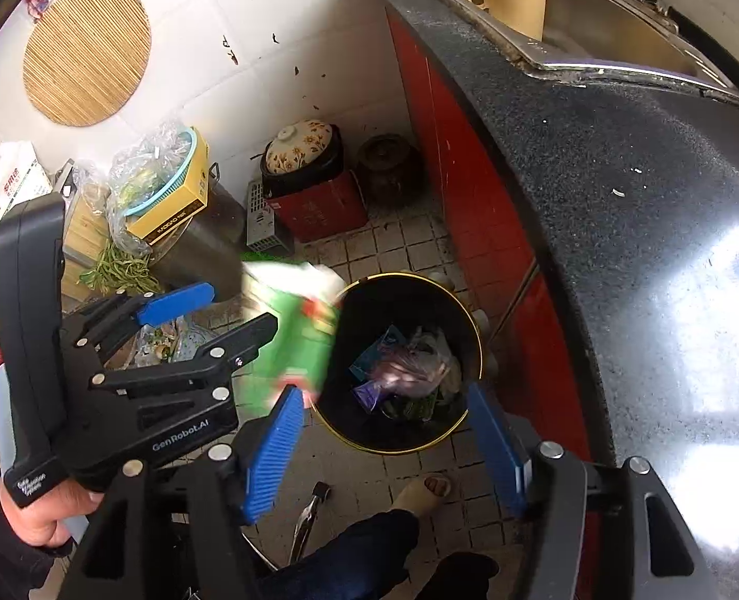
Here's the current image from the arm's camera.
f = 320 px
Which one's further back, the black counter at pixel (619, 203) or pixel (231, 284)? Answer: pixel (231, 284)
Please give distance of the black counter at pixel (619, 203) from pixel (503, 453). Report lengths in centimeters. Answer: approximately 16cm
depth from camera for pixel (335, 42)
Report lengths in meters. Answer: approximately 0.66m
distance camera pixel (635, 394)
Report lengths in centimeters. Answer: approximately 11cm
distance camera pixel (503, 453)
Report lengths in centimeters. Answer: approximately 7cm
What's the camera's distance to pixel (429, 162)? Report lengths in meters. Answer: approximately 0.87m
